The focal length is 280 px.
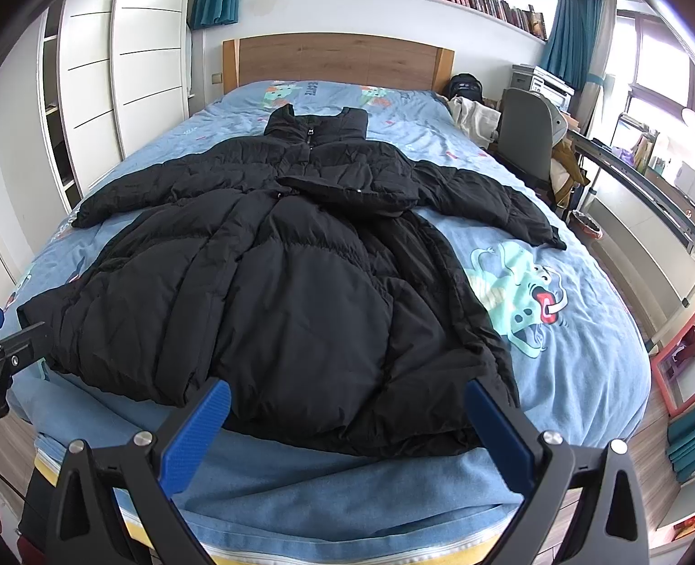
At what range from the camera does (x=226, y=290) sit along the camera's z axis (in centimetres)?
23.2

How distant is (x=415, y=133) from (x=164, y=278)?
1.03 m

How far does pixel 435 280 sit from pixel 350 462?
21.9 cm

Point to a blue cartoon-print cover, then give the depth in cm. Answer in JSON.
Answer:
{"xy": [579, 345], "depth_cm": 29.6}

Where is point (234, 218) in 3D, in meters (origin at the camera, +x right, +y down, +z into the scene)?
(-0.131, -0.075, 0.300)

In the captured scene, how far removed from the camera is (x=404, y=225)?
37.8 cm

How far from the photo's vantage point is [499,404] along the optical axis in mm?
84

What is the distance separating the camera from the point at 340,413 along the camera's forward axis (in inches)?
7.68

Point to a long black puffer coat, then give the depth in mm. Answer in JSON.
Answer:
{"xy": [280, 289], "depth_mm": 244}

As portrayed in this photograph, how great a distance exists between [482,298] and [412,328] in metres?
0.14

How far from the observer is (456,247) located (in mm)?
404

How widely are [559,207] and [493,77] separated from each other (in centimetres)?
113.7

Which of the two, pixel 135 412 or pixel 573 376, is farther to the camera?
pixel 573 376

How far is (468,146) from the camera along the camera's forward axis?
98.4 cm

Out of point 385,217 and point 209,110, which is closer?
point 385,217

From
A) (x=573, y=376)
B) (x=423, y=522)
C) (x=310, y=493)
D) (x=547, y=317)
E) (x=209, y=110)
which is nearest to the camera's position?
(x=423, y=522)

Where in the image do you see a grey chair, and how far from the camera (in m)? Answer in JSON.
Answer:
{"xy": [528, 131], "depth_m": 1.071}

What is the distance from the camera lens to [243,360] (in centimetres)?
19.9

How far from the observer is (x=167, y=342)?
7.41 inches

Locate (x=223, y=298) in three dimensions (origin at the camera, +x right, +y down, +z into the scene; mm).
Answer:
(-108, 13, 227)
